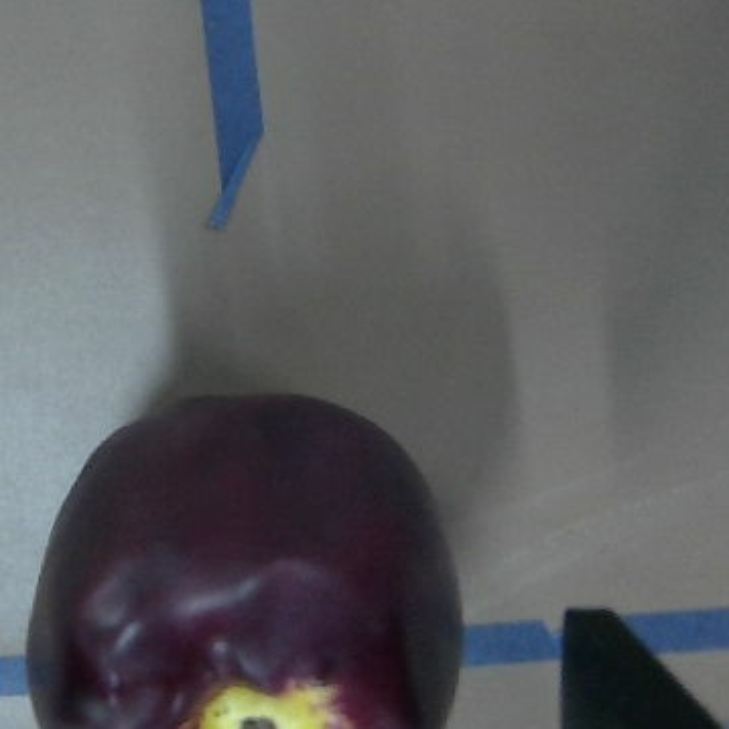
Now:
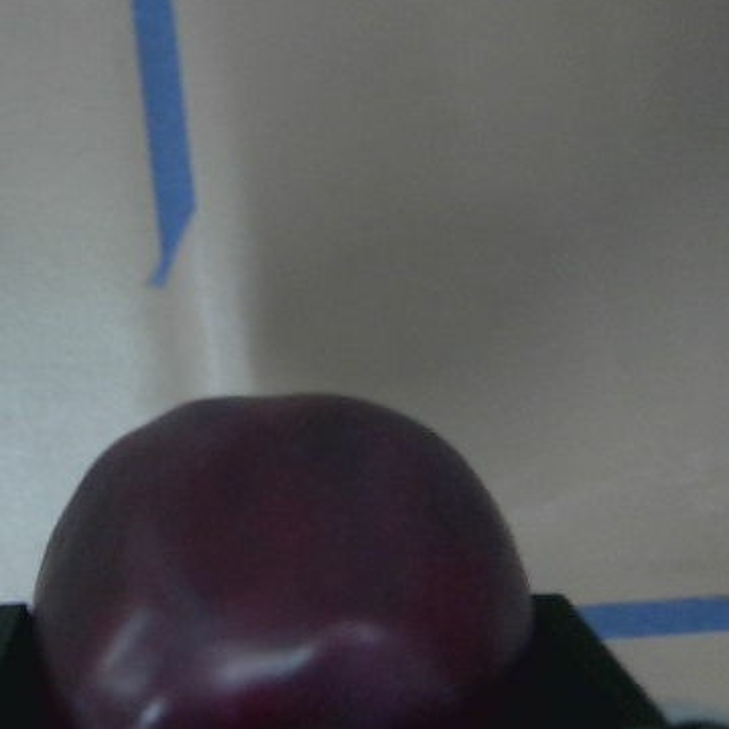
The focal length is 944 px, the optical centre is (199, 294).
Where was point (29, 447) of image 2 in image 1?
[64, 418]
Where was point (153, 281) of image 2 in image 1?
[212, 222]
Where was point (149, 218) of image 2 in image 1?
[209, 146]
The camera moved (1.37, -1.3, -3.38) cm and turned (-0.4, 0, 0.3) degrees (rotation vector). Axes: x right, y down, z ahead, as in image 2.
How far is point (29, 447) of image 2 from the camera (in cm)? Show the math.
In image 1: (64, 418)
Lens distortion: small
With the camera's turn undone = (64, 418) rotated by (0.4, 0, -0.3) degrees = (65, 412)
Parallax in x = 65 − 29 = 36 px
Pixels from centre = 65 − 199 = -134 px
Depth = (focal length × move right − pixels from centre × move ahead) ÷ parallax = (944 × 1.37 − (-134) × (-3.38)) ÷ 36 = (1293.28 − 452.92) ÷ 36 = 840.36 ÷ 36 = 23.3 cm
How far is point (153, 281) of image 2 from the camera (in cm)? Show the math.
In image 1: (212, 222)
Lens distortion: small
With the camera's turn undone = (212, 222) rotated by (0.4, 0, -0.3) degrees = (212, 215)
Parallax in y = 215 − 281 = -66 px
Pixels from centre = 215 − 294 = -79 px
Depth = (focal length × move down − pixels from centre × move ahead) ÷ parallax = (944 × (-1.3) − (-79) × (-3.38)) ÷ (-66) = (-1227.2 − 267.02) ÷ (-66) = -1494.22 ÷ (-66) = 22.6 cm
